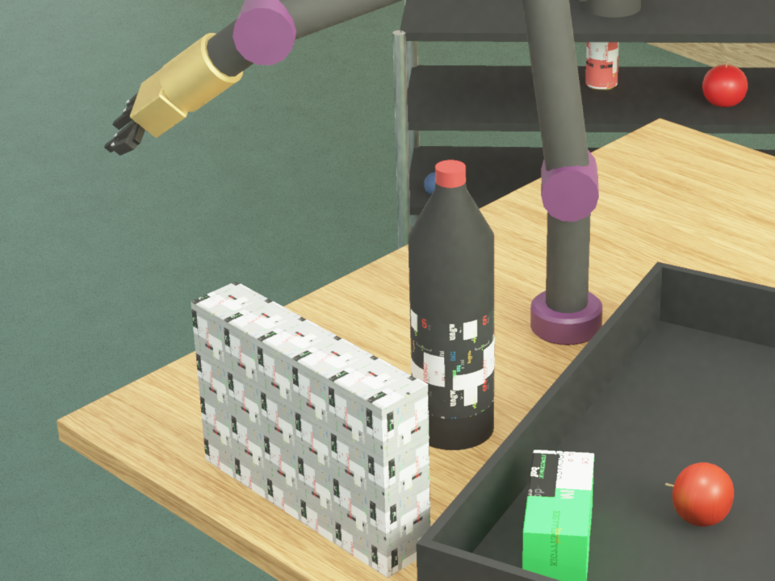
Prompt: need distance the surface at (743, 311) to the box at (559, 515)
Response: Estimated: 0.49 m.

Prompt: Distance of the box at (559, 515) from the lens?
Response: The depth is 1.67 m.

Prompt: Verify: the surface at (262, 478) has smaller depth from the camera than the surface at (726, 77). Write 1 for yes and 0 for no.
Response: 1

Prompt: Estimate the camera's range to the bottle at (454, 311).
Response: Approximately 1.81 m.

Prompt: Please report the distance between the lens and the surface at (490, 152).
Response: Roughly 3.15 m from the viewpoint.

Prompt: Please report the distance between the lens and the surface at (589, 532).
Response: It's about 1.74 m away.

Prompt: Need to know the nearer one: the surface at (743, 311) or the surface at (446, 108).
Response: It looks like the surface at (743, 311) is nearer.

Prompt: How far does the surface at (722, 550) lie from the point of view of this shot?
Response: Its depth is about 1.73 m.

